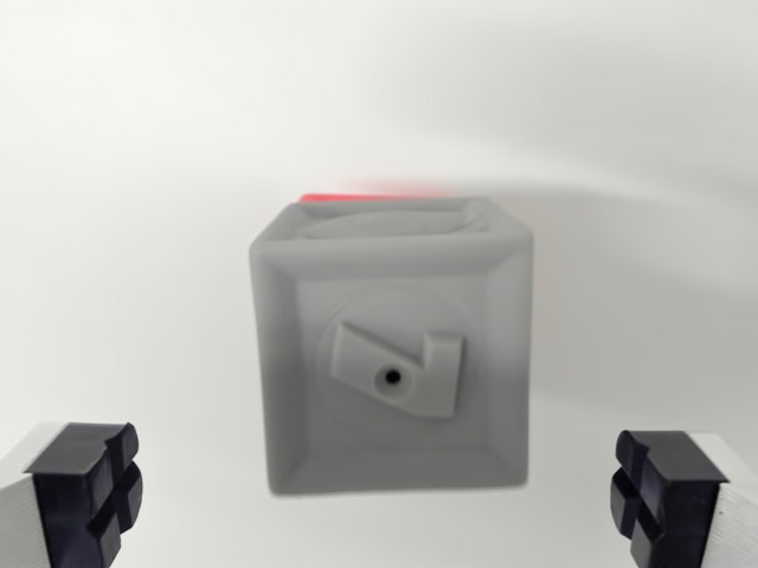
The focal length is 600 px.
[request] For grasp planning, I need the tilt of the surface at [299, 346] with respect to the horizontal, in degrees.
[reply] 1
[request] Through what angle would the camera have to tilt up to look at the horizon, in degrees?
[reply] 74
